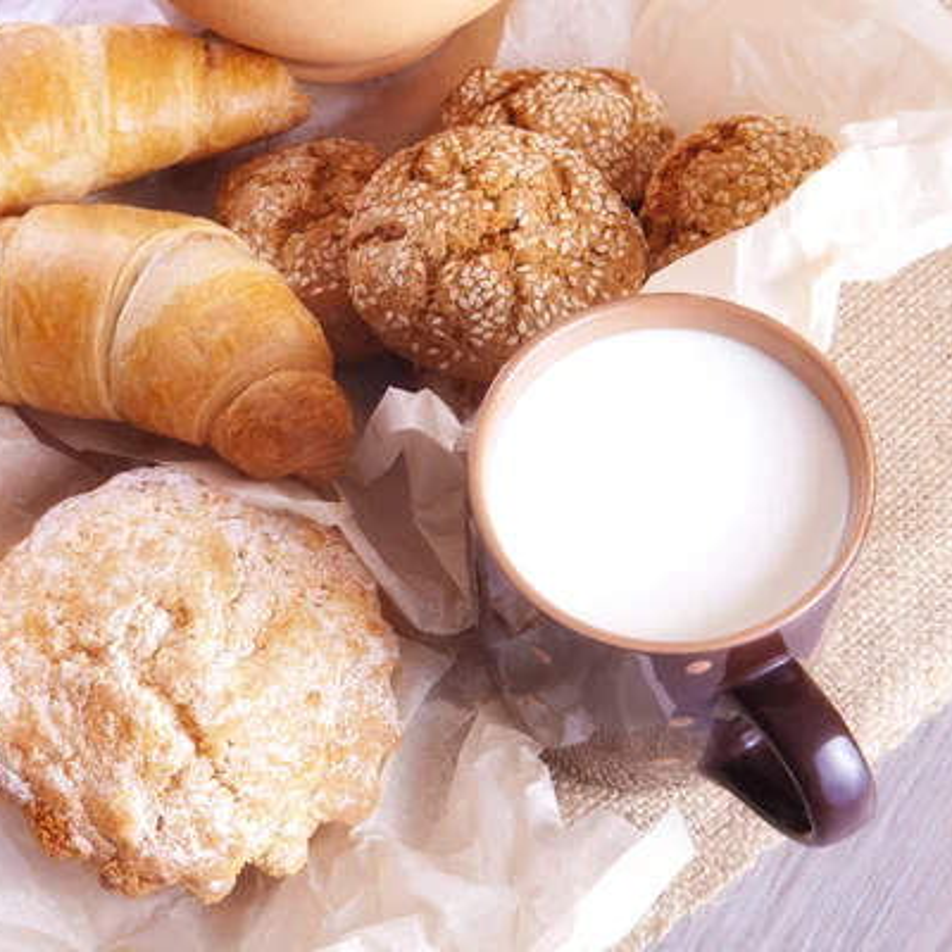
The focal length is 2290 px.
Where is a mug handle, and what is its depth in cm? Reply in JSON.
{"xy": [791, 755], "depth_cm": 44.3}
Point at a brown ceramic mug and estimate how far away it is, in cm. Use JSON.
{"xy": [681, 681], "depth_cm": 45.5}
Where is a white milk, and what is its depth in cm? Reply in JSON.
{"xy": [667, 486], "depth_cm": 45.9}
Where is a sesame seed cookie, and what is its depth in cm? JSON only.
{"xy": [486, 246], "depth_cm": 53.2}
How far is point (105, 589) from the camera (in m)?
0.511
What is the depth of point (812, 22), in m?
0.564
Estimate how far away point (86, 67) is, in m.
0.553
